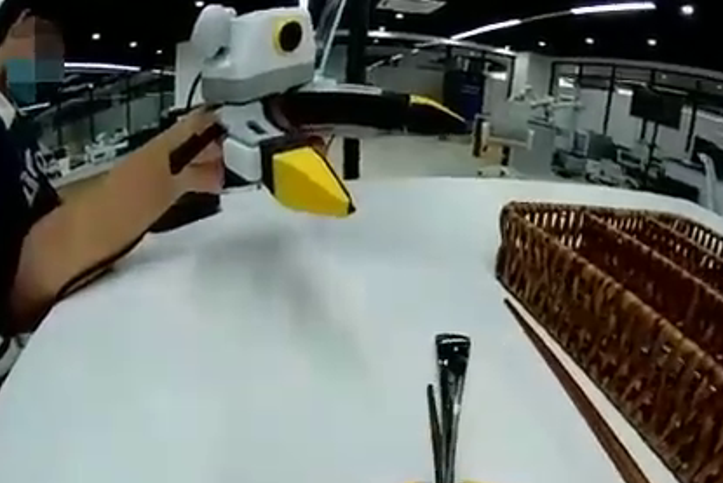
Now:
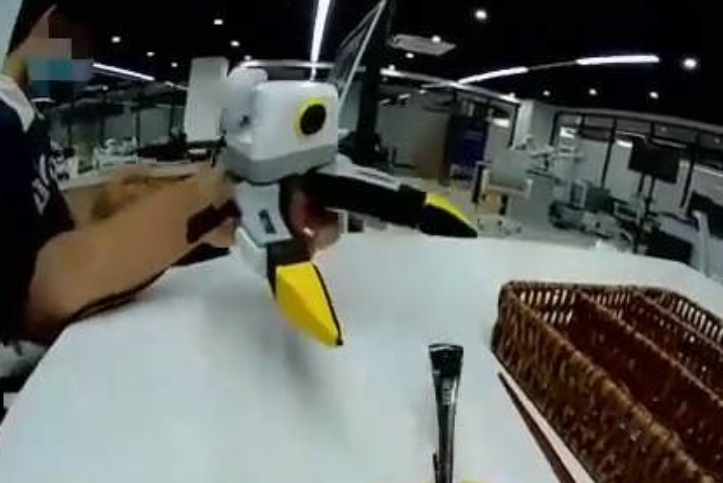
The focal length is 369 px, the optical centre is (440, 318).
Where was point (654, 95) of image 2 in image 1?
[652, 42]
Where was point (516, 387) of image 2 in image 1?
[526, 314]
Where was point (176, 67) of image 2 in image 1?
[161, 53]
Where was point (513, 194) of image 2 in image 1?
[514, 145]
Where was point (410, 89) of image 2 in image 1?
[402, 50]
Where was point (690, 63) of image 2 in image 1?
[688, 10]
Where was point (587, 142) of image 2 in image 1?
[587, 90]
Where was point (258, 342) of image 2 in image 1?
[246, 289]
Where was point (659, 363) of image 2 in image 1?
[681, 282]
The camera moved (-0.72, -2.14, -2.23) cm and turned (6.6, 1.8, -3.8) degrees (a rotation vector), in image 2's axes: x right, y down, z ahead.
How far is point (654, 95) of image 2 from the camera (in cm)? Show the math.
In image 1: (652, 42)
Lens distortion: too large to triangulate
Depth ~ 407.9 cm
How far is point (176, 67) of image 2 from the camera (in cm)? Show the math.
In image 1: (161, 53)
Lens distortion: too large to triangulate
Depth ~ 368.8 cm
